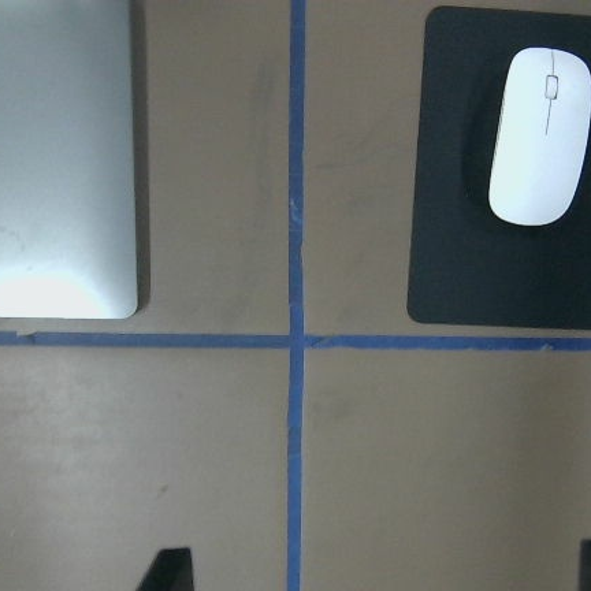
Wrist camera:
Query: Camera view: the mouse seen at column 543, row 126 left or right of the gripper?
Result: Right
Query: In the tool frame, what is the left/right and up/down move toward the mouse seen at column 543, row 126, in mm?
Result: Right: 119 mm / up: 163 mm
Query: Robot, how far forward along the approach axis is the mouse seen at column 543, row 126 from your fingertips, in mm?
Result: 256 mm
